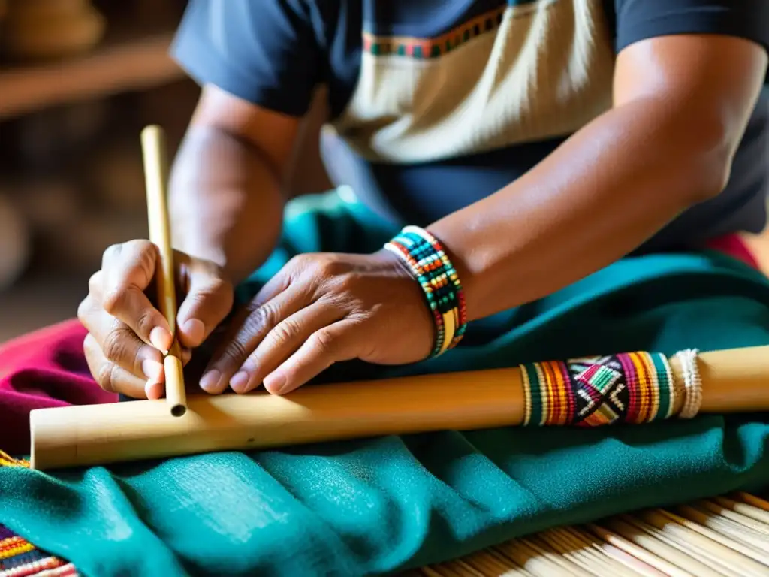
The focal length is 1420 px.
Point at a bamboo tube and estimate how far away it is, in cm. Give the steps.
Pixel: (167, 258)
Opposite edges: (151, 126), (179, 415)
Size in pixels = √((179 − 151)² + (415 − 126)²) = 290 px
Real size ≈ 20.0 cm
Distance from the camera = focal length × real size ÷ size in pixels = 1420 × 20.0 ÷ 290 = 97.9 cm
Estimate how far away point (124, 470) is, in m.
0.865
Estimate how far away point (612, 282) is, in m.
1.034
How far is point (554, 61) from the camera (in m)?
1.052
